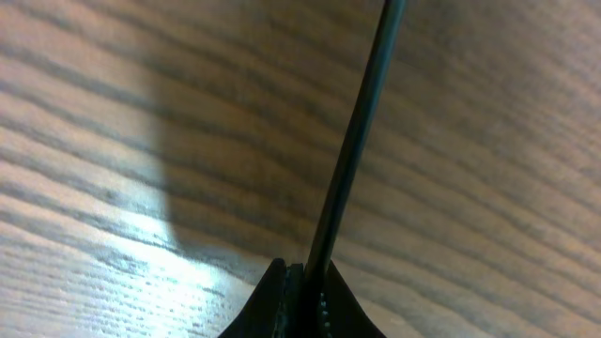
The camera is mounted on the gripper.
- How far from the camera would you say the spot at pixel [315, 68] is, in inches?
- Roughly 3.6 inches.
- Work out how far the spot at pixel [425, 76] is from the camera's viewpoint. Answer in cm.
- Roughly 9.9 centimetres.
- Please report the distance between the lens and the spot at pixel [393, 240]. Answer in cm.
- Roughly 11.4 centimetres.
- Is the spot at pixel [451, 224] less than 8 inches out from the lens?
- Yes.
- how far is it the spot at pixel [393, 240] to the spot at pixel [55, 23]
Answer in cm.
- Roughly 12.3 centimetres.
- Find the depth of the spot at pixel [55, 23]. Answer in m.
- Roughly 0.079 metres.
